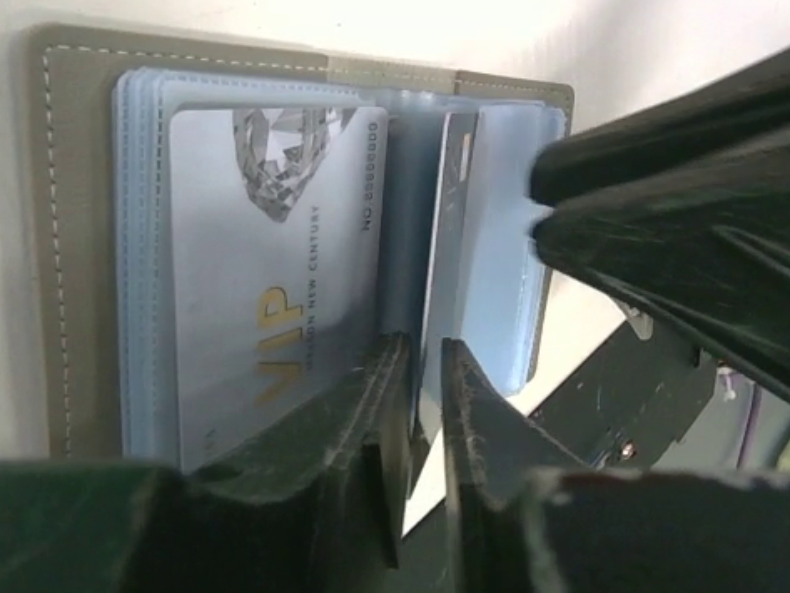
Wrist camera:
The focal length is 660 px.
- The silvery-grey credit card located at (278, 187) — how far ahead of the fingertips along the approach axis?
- 0.5 in or so.
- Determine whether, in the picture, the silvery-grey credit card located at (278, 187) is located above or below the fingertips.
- In the picture, the silvery-grey credit card located at (278, 187) is above the fingertips.
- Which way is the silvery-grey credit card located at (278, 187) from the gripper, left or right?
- Left, judging by the image.
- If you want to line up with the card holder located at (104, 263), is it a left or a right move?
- Looks like left.
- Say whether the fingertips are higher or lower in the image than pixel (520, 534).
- In the image, the fingertips appear higher than pixel (520, 534).
